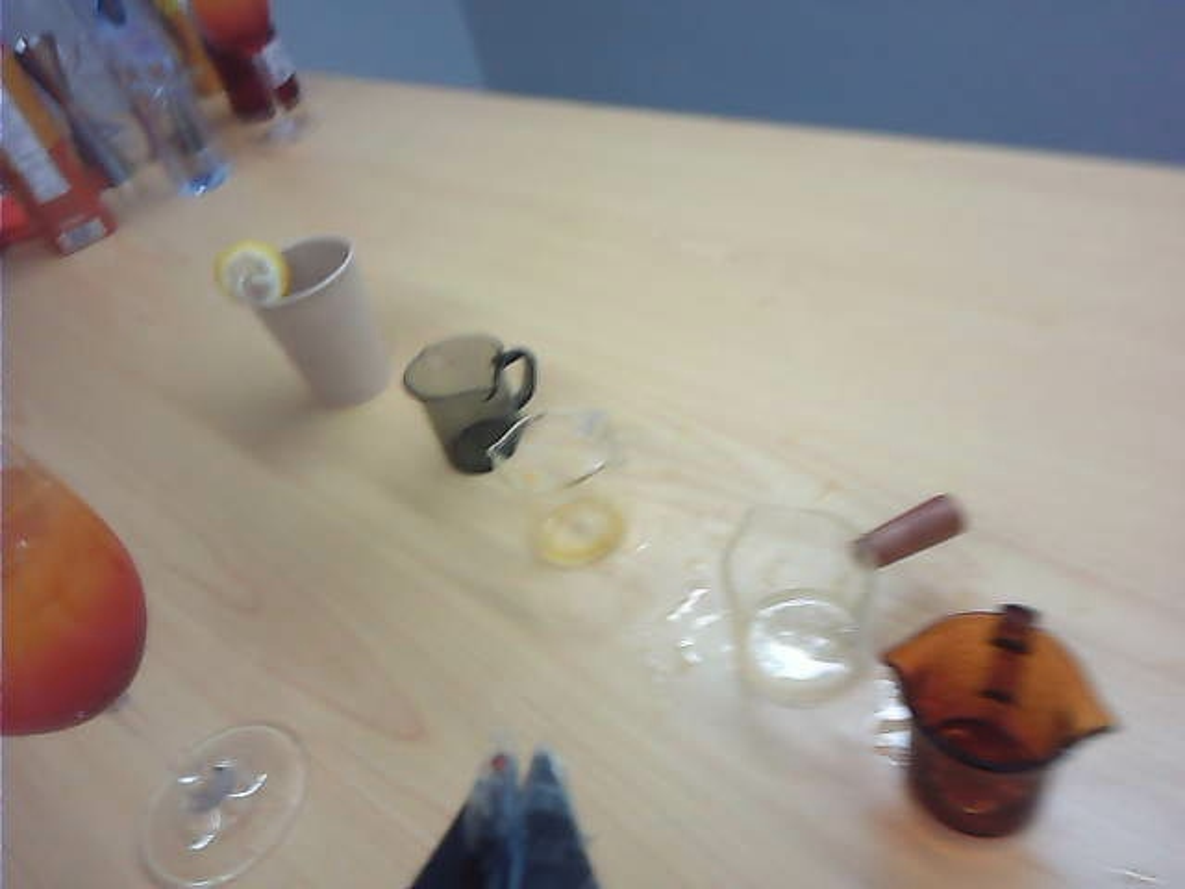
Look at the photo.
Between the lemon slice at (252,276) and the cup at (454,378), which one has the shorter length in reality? lemon slice
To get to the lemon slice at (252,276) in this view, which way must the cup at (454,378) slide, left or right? left
